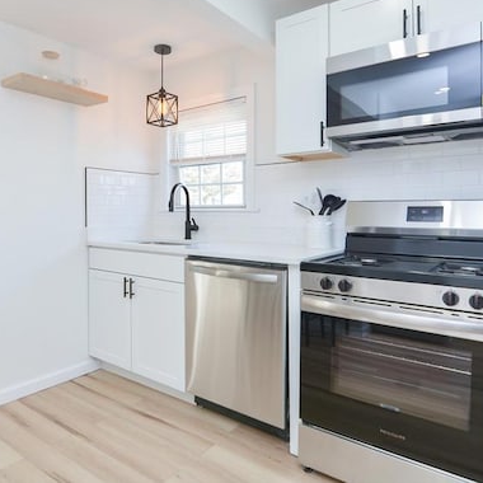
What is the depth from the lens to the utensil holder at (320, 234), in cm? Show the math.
Edge pixels: (318, 214), (318, 248)
Real span parallel to the image plane ~ 20.9 cm
Apparent span = 248 - 214 = 34 px
Focal length ~ 400 px
Depth = focal length * real span / apparent span = 400 * 20.9 / 34 = 245.9 cm
